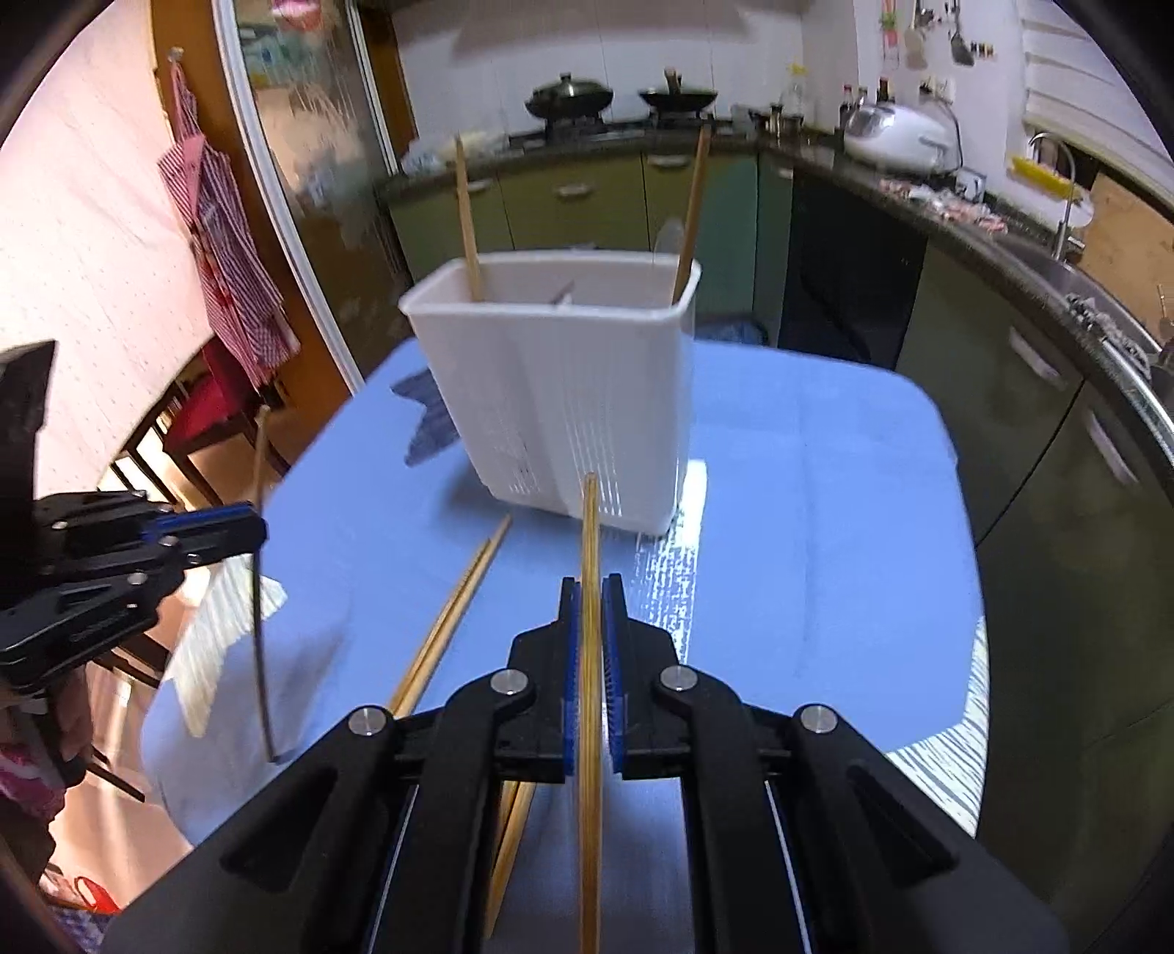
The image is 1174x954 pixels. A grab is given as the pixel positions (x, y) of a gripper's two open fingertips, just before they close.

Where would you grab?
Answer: [[251, 642], [270, 678]]

